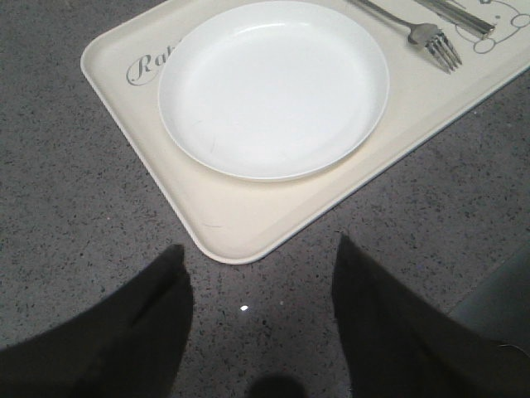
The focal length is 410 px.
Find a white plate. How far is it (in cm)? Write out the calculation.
Position in the image: (273, 89)
Edge pixels: (159, 90), (387, 90)
Apparent size = 387 − 159 = 228 px
Physical size ≈ 18.1 cm
Distance = focal length × physical size / apparent size = 410 × 18.1 / 228 = 32.5 cm
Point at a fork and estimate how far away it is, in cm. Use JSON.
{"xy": [426, 35], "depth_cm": 34.5}
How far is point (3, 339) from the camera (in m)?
0.26
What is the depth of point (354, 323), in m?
0.10
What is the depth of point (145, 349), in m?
0.08
